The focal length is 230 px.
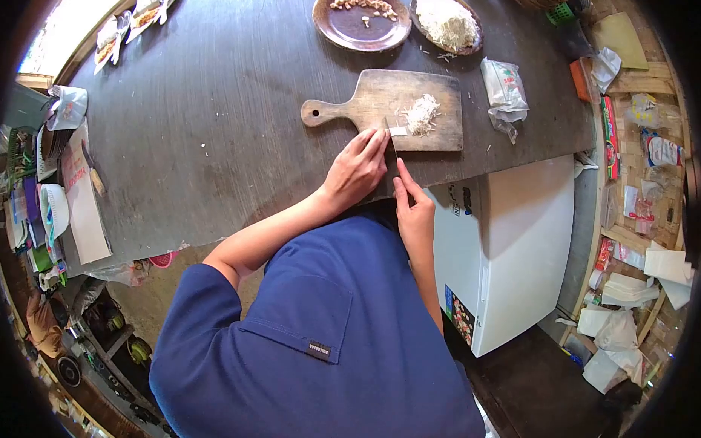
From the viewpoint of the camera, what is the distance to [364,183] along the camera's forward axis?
1.263 feet

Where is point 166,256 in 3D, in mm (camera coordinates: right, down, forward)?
(-1248, 274, 1197)

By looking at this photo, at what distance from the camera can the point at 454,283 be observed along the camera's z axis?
3.074ft

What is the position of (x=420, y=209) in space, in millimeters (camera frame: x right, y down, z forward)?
(116, -16, 369)

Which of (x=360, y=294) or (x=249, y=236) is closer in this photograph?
(x=360, y=294)

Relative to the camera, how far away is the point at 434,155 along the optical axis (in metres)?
0.44

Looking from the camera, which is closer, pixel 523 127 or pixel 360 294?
pixel 360 294

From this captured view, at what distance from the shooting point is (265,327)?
191 mm

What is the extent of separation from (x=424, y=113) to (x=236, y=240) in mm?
414

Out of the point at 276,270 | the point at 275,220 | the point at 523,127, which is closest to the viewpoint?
the point at 276,270

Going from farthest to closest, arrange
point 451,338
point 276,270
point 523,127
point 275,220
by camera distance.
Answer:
point 451,338 > point 523,127 > point 275,220 > point 276,270

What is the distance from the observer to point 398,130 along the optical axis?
0.41m

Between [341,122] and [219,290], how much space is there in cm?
35.0

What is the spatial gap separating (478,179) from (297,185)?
0.53 m

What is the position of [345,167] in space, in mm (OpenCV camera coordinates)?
(-8, -84, 376)

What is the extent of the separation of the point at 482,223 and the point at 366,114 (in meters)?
0.50

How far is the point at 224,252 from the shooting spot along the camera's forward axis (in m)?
0.35

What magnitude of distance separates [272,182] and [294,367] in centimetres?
34.2

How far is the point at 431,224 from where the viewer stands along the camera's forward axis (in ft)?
1.25

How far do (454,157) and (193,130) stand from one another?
556mm

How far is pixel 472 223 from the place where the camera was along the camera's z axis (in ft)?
2.31

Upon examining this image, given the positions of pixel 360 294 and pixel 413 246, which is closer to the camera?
pixel 360 294

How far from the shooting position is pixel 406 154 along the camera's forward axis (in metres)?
0.43
